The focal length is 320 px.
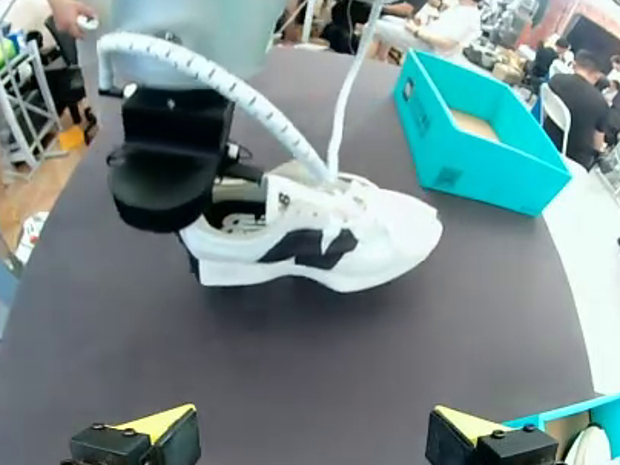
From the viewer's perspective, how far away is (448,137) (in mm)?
473

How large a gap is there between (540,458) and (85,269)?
19.53 inches

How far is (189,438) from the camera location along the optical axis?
89 millimetres

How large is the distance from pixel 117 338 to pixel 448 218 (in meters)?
0.535

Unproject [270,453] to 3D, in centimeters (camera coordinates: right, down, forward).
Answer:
(-4.3, 22.8, 27.9)

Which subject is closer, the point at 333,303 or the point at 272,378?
the point at 272,378

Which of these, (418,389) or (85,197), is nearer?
(418,389)

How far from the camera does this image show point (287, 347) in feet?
1.165

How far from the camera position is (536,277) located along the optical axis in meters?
0.486

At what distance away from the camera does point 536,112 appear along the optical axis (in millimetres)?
2431

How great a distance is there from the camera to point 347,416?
1.031ft

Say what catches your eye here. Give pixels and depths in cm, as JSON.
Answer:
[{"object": "white shoe", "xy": [324, 241], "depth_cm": 31.2}]

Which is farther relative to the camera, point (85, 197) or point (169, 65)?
point (85, 197)

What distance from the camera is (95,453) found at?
5.2 centimetres

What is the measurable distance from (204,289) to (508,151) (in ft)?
1.700

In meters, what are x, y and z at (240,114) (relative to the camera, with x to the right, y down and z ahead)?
(-0.140, -0.245, 0.621)

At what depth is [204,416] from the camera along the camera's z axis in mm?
293

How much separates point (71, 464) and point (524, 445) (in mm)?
116
